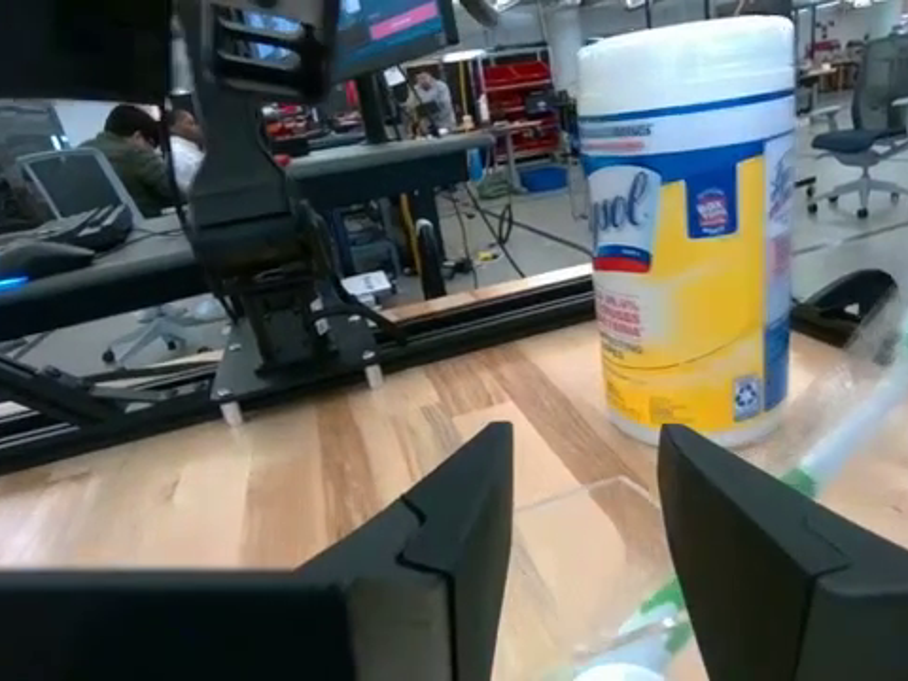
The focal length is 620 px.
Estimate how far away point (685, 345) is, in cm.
31.2
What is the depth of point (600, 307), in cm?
34.8
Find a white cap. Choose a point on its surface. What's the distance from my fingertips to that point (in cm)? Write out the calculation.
Where the fingertips would meet: pixel (587, 446), depth ≈ 10.9 cm
White cap: pixel (698, 63), depth ≈ 26.8 cm
Forward = object depth − fingertip depth = 26.8 − 10.9 = 15.9 cm
Right of the fingertips ≈ 6.5 cm
Down from the fingertips ≈ -14.1 cm
Straight-line distance = √(forward² + right² + down²) = √(15.9² + 6.5² + (-14.1)²) = 22.2 cm
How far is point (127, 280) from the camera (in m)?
0.77
